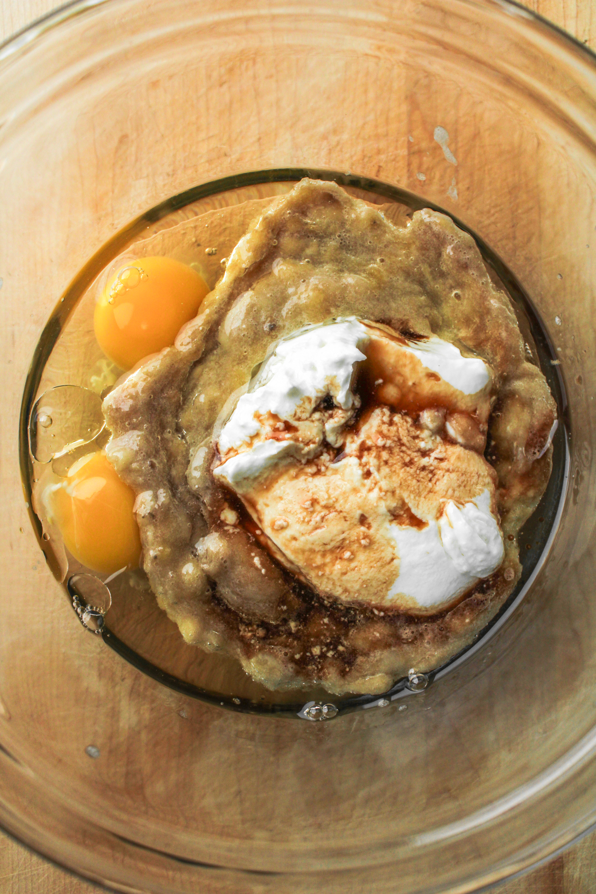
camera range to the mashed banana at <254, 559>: 203 millimetres
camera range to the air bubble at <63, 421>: 244 millimetres
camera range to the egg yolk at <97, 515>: 212 millimetres
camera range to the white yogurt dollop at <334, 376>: 187 millimetres
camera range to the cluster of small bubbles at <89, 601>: 242 millimetres
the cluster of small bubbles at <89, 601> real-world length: 22 millimetres
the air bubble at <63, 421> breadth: 23 millimetres
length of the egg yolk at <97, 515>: 36 millimetres
